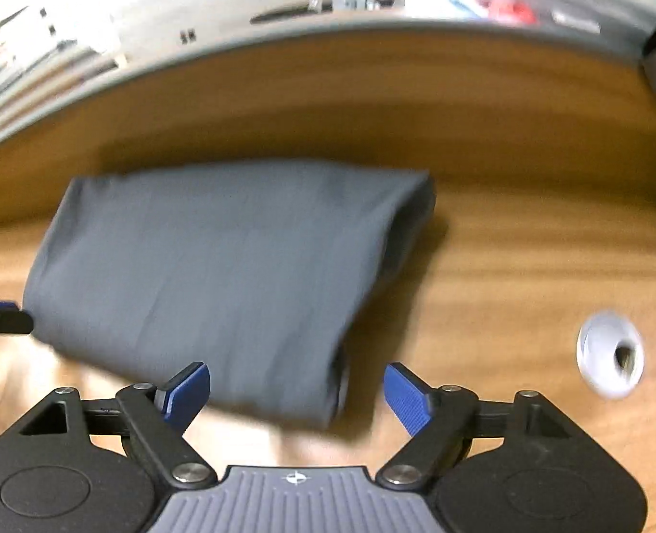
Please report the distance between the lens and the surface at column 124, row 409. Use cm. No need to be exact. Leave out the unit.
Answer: 7
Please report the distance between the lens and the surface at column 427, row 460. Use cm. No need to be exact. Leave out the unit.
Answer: 6
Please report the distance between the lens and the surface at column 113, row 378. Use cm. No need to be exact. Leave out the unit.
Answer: 21
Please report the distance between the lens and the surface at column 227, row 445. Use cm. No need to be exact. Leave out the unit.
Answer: 17
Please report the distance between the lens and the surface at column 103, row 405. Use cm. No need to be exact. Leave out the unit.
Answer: 7
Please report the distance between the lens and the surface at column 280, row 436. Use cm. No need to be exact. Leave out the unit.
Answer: 17
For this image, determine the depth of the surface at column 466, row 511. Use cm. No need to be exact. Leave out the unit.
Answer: 5
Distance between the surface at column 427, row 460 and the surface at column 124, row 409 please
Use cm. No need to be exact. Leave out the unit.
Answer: 7
